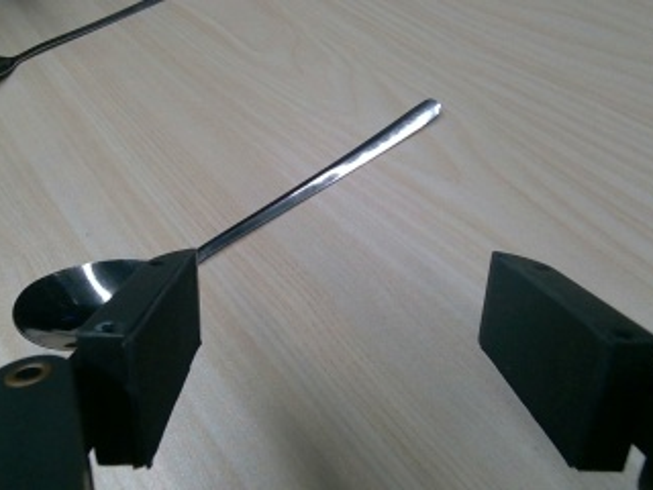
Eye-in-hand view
The range from the camera to the point at column 182, row 145 is 194 millimeters.
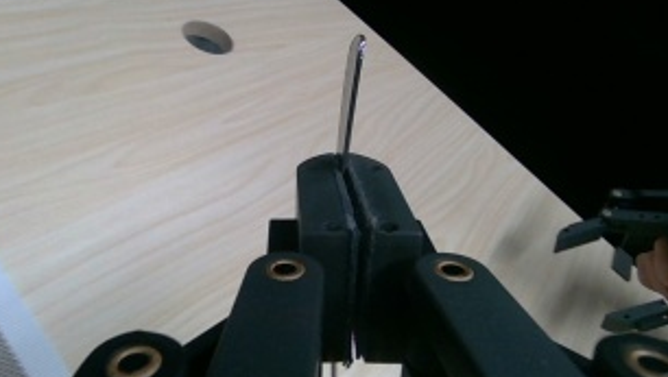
The range from the camera to the point at column 160, row 151 is 321 millimeters.
